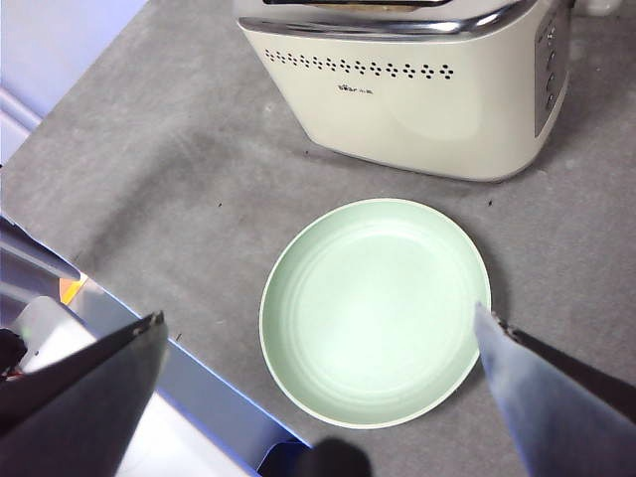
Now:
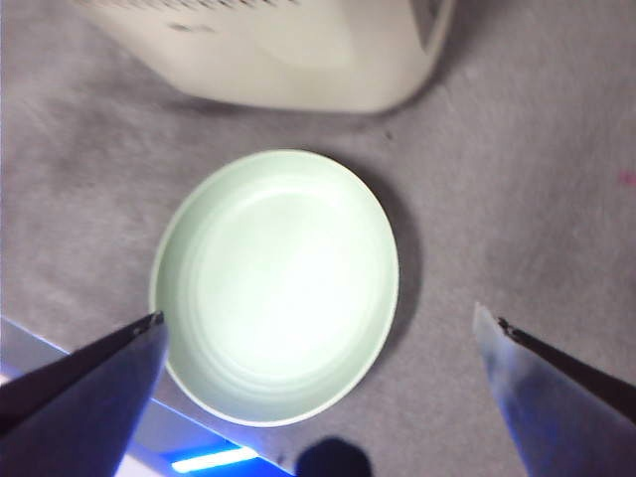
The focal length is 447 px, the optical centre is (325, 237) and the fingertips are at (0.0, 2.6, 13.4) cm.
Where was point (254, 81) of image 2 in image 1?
[386, 140]
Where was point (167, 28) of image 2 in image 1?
[331, 87]
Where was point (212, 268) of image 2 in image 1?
[315, 288]
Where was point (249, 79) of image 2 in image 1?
[383, 137]
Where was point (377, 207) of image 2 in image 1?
[476, 257]
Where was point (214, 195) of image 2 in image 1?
[326, 228]
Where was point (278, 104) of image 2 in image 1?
[397, 163]
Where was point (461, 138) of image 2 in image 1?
[556, 215]
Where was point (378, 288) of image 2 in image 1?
[466, 329]
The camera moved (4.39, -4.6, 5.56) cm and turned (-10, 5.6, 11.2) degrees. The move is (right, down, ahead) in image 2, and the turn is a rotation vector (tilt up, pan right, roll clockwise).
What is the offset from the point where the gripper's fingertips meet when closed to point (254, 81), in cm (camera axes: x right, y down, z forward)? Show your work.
Match in image 1: (386, 140)
Lens distortion: small
Corrected for the turn = (386, 140) rotated by (10, -5.6, -11.2) degrees = (316, 49)
Shift in x = 316 - 254 = 62 px
Pixels from centre = 316 - 325 = -9 px
Depth = (focal length * move right - pixels from centre * move ahead) / shift = (447 * 4.39 - (-9) * 5.56) / 62 = (1962.33 - (-50.04)) / 62 = 2012.37 / 62 = 32.5 cm
Right of the camera = (x - centre x) * depth / focal length = (254 - 325) * 32.5 / 447 = -5.2 cm
Down from the camera = (y - centre y) * depth / focal length = (81 - 237) * 32.5 / 447 = -11.3 cm
From the fingertips = (right, down, depth) - fingertips = (-5.2, -11.3, 32.5) - (0.0, 2.6, 13.4) = (-5.2, -13.9, 19.1) cm
Between the fingers? no
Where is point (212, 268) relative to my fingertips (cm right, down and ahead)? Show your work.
Match in image 1: (315, 288)
Lens distortion: small
Corrected for the turn = (315, 288) rotated by (10, -5.6, -11.2) degrees = (274, 215)
Shift in x = 274 - 212 = 62 px
Pixels from centre = 274 - 325 = -51 px
Depth = (focal length * move right - pixels from centre * move ahead) / shift = (447 * 4.39 - (-51) * 5.56) / 62 = (1962.33 - (-283.56)) / 62 = 2245.89 / 62 = 36.2 cm
Right of the camera = (x - centre x) * depth / focal length = (212 - 325) * 36.2 / 447 = -9.2 cm
Down from the camera = (y - centre y) * depth / focal length = (268 - 237) * 36.2 / 447 = 2.5 cm
From the fingertips = (right, down, depth) - fingertips = (-9.2, 2.5, 36.2) - (0.0, 2.6, 13.4) = (-9.2, -0.1, 22.8) cm
Between the fingers? no
